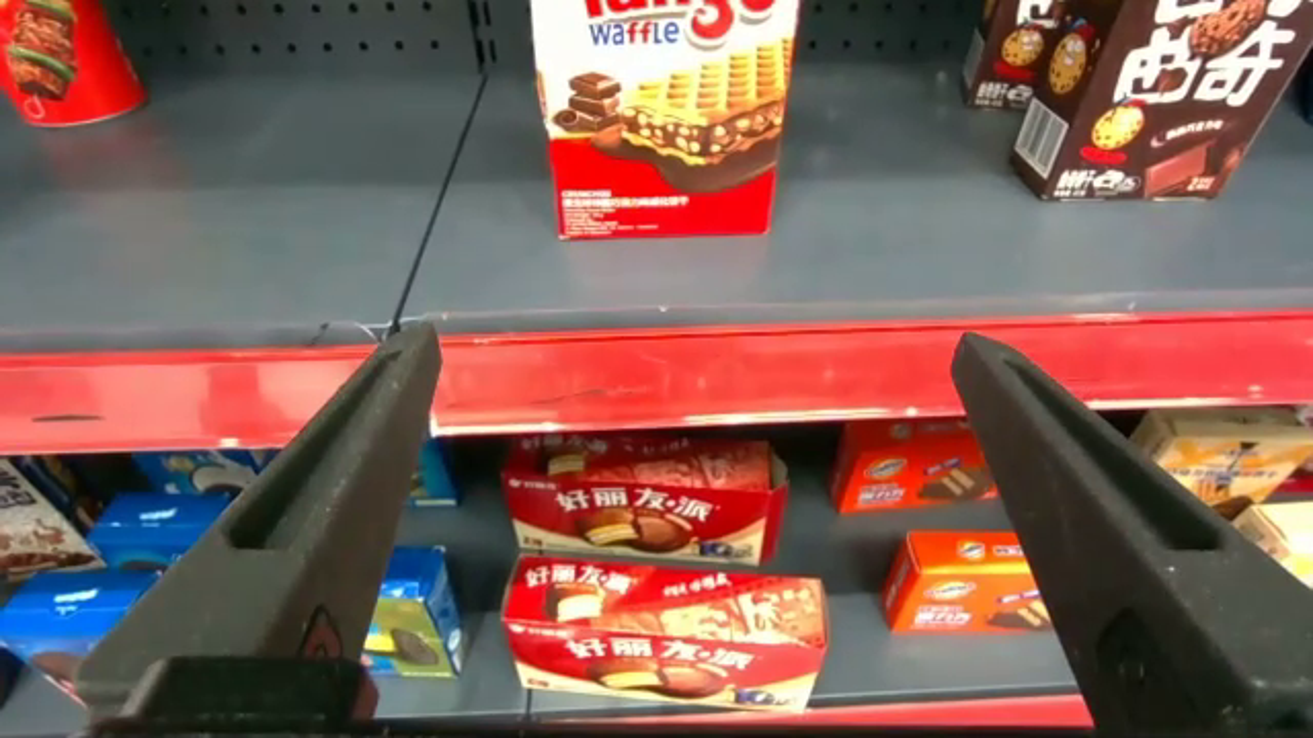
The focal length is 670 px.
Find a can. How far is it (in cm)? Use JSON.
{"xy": [70, 83], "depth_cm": 40.8}
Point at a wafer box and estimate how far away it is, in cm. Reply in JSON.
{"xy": [959, 587], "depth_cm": 55.8}
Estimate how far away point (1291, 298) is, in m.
0.279
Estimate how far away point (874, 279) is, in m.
0.289
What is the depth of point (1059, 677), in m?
0.574
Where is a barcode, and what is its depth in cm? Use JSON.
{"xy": [1041, 136], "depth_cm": 33.9}
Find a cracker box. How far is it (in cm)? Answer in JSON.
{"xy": [700, 636], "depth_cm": 49.4}
